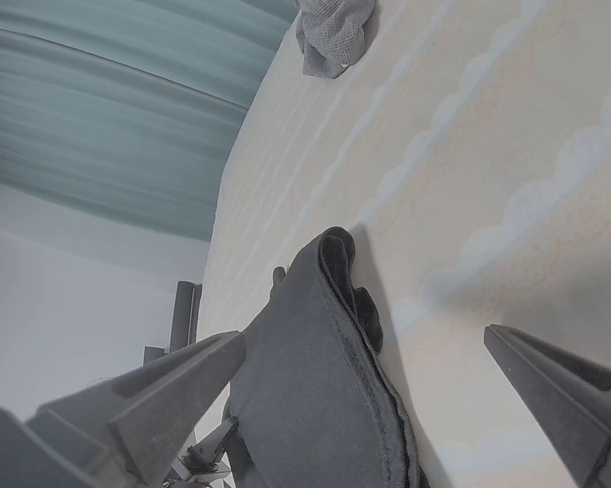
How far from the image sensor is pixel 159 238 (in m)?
2.54

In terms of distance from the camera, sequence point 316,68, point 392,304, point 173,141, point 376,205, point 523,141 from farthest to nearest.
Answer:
1. point 173,141
2. point 316,68
3. point 376,205
4. point 392,304
5. point 523,141

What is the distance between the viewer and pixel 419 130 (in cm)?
14.2

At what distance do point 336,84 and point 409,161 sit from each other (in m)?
0.18

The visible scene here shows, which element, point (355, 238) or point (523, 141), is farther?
point (355, 238)

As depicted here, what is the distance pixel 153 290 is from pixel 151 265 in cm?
35.2

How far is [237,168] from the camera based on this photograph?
3.137ft

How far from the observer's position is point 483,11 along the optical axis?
96 mm

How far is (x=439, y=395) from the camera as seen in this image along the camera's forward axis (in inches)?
4.18

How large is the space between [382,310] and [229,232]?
25.76 inches

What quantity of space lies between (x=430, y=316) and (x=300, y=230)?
0.594 ft

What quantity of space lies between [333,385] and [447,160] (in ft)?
0.50

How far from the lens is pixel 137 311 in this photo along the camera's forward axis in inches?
96.14

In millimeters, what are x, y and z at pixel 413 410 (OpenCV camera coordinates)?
(51, 88, 118)

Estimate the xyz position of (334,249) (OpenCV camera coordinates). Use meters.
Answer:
(0.019, 0.004, 0.174)

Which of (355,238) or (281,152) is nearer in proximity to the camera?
(355,238)

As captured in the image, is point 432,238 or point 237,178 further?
point 237,178

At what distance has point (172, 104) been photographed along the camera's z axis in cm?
147.3

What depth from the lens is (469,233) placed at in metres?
0.10

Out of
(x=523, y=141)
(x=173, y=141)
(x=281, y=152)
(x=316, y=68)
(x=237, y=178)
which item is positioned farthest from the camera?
(x=173, y=141)

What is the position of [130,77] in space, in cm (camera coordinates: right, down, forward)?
(-111.3, -93.6, 128.4)

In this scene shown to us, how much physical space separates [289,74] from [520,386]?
0.67m

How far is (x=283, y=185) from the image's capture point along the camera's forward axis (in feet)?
1.20
